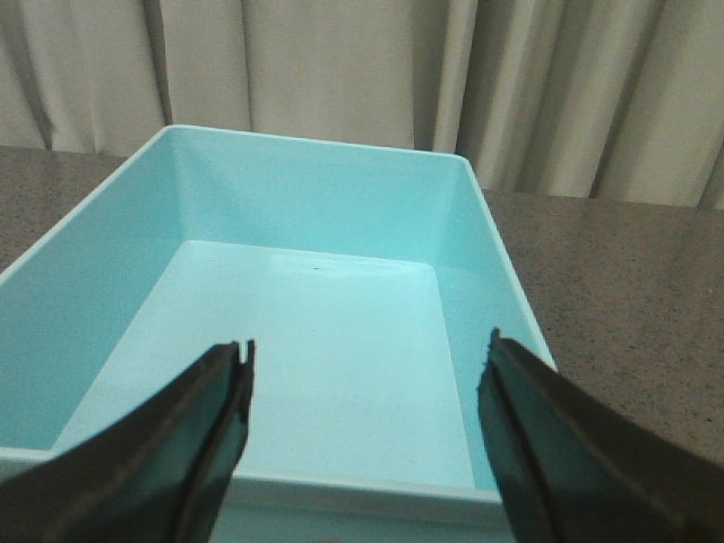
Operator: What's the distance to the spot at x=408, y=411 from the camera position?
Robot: 33.3 centimeters
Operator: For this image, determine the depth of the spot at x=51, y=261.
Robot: 27.5 centimeters
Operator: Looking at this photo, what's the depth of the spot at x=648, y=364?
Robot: 40.1 centimeters
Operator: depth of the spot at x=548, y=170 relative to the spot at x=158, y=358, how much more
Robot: 32.4 centimeters
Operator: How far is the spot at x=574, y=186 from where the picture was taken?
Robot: 67.0 centimeters
